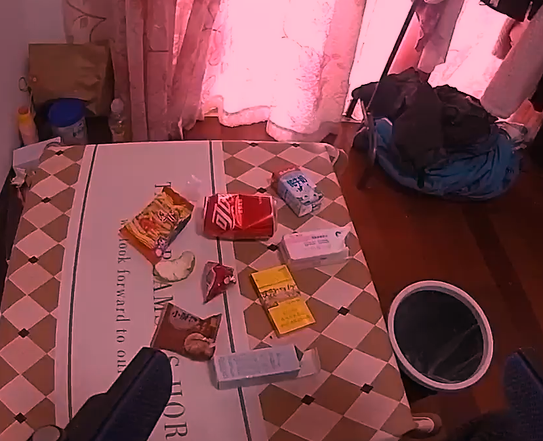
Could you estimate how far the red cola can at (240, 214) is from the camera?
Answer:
~594 millimeters.
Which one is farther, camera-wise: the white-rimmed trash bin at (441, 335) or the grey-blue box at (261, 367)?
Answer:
The white-rimmed trash bin.
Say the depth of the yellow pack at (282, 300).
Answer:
~559 millimeters.
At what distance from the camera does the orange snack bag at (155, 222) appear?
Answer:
~604 millimeters.
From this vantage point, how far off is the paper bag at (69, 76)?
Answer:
~1168 millimeters.
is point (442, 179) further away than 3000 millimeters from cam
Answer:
No.
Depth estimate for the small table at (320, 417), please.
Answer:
~466 millimeters.
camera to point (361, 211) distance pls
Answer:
~1307 millimeters.
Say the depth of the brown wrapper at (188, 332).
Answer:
~503 millimeters.
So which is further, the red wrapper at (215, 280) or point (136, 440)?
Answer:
The red wrapper at (215, 280).
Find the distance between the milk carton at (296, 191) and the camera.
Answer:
~664 millimeters.
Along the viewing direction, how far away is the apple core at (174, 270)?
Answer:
~575 millimeters.
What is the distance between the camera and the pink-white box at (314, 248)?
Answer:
~595 millimeters.
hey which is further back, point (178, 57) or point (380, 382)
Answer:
Point (178, 57).
